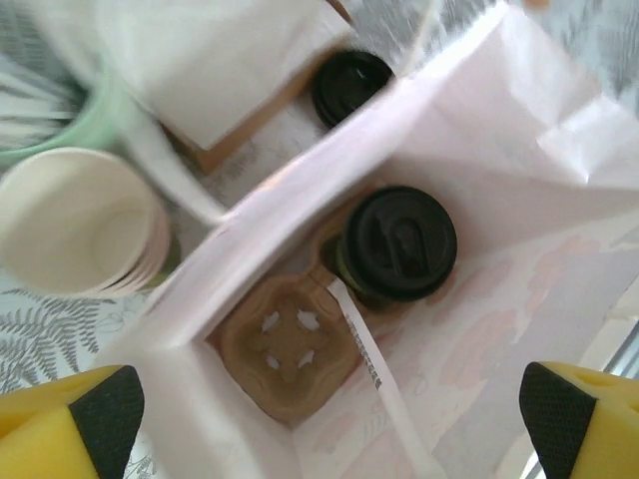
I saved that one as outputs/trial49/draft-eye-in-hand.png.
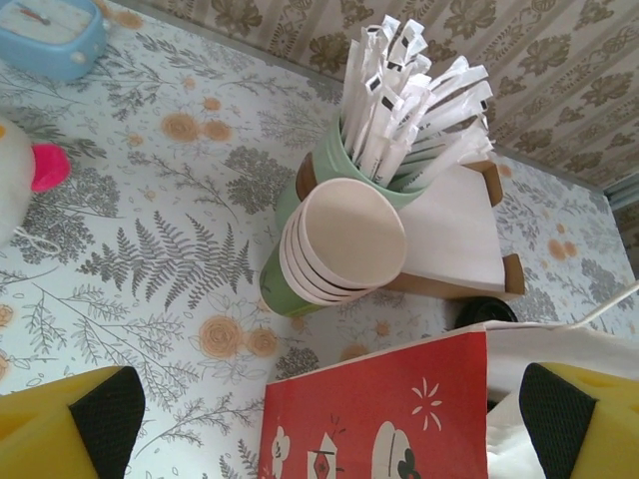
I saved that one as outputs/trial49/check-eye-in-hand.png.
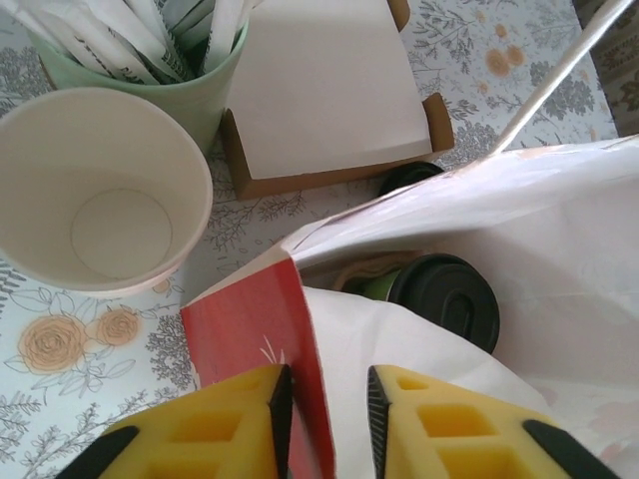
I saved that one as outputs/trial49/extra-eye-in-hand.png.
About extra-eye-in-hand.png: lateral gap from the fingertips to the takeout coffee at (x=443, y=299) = right by 76 mm
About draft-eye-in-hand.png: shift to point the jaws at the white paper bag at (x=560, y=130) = right by 108 mm; up by 40 mm
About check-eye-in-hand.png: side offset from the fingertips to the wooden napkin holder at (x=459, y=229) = right by 174 mm
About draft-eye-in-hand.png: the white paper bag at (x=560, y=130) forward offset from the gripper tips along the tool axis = 114 mm
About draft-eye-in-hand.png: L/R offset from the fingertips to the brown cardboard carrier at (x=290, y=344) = left by 34 mm
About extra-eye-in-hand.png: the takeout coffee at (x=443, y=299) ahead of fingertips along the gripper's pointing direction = 142 mm
